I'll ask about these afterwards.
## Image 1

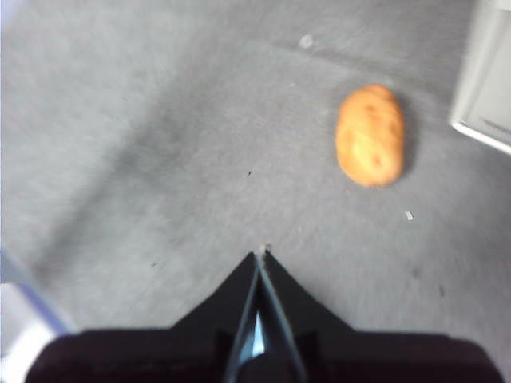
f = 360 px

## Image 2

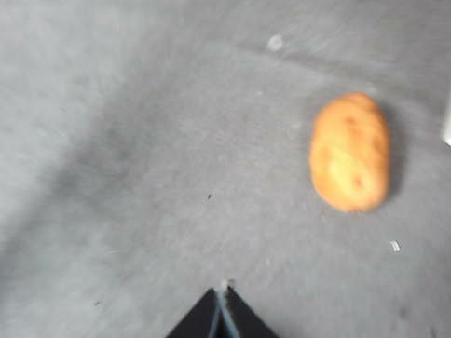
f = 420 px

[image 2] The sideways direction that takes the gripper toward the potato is right.
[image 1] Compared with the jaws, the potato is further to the right in the image.
